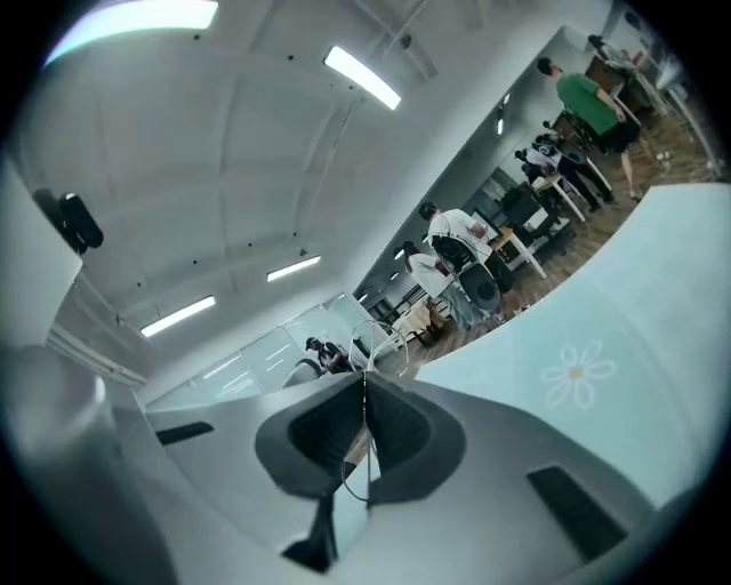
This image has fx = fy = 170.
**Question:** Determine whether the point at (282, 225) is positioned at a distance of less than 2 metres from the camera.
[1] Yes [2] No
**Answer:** 2

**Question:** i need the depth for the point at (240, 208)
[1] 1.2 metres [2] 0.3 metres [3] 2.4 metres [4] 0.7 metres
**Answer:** 3

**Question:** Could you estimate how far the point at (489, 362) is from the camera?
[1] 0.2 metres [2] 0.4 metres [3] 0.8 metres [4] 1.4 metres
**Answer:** 2

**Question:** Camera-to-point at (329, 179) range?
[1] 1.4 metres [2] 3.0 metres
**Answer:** 2

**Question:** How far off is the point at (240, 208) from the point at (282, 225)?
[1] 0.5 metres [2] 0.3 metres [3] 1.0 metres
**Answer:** 3

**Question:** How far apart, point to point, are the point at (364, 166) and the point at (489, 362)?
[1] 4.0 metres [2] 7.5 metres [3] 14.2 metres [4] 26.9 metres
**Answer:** 1

